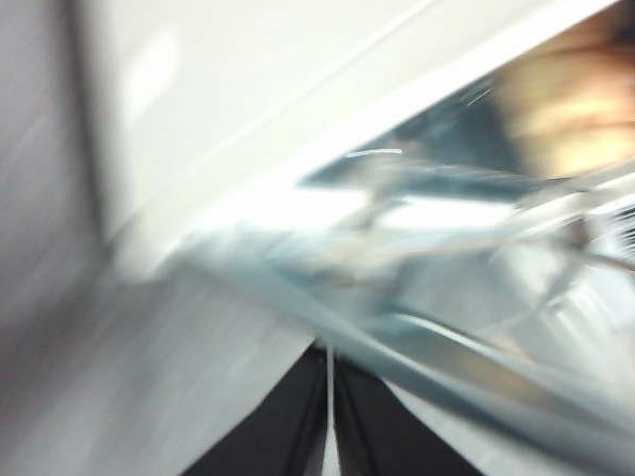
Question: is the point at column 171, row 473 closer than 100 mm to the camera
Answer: No

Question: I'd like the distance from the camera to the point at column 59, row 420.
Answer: Estimated at 153 mm.

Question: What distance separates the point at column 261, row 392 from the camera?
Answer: The camera is 208 mm from the point at column 261, row 392.

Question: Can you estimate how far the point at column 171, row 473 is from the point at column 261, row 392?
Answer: That's roughly 48 mm.

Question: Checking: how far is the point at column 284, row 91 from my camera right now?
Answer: 111 mm, roughly.

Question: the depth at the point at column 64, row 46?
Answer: I'd say 192 mm.

